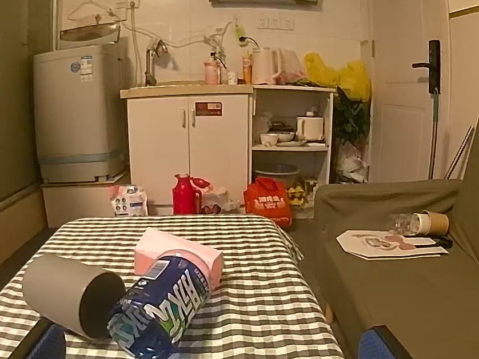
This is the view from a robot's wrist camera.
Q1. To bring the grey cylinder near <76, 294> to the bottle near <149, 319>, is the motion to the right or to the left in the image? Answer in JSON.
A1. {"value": "right"}

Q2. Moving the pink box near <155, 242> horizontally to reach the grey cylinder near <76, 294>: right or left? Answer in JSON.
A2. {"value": "left"}

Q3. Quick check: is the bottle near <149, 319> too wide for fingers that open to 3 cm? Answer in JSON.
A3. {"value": true}

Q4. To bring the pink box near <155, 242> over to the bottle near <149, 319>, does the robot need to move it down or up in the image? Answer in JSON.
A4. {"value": "down"}

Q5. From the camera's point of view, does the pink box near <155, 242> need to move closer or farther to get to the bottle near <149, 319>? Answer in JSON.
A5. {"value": "closer"}

